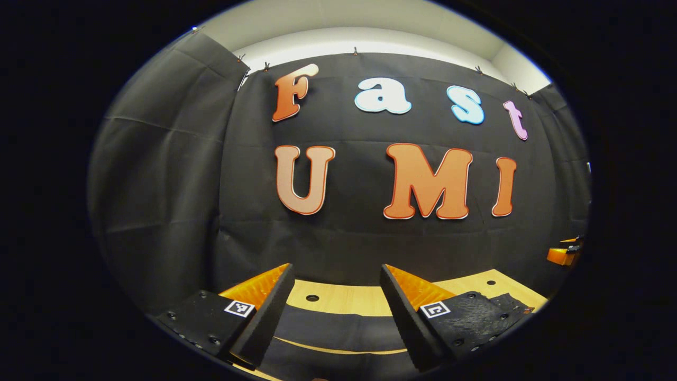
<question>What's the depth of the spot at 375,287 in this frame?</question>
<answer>75.2 cm.</answer>
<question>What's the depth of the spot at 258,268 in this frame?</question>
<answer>80.3 cm.</answer>
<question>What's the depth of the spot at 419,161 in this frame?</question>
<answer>62.2 cm.</answer>
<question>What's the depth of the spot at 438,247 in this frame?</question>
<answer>67.2 cm.</answer>
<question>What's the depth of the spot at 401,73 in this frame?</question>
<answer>62.5 cm.</answer>
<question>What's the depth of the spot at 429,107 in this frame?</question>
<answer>60.9 cm.</answer>
